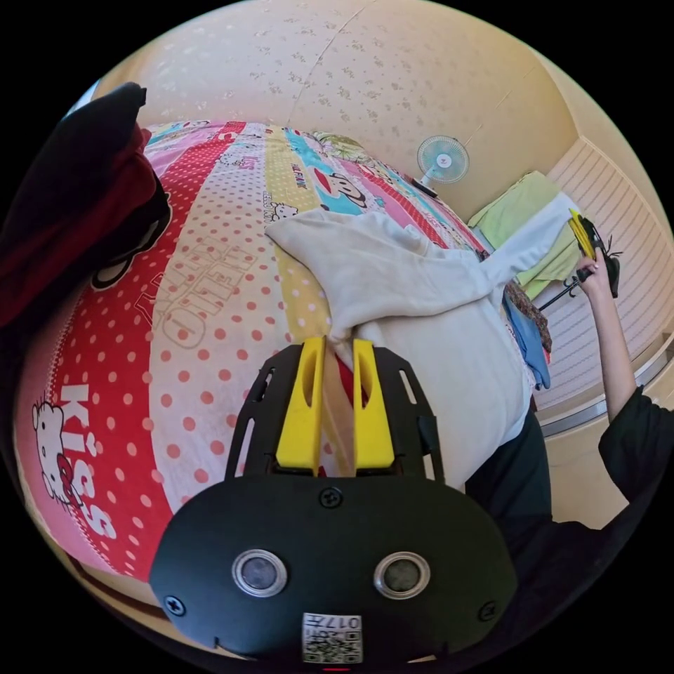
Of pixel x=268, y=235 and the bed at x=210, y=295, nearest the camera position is the bed at x=210, y=295.
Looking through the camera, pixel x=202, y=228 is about 17.0 centimeters away.
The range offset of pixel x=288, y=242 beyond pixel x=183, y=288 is 6.5 centimeters.
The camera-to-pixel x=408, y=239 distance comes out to 31.9 centimeters.
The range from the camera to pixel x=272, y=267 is 18.1 centimeters.
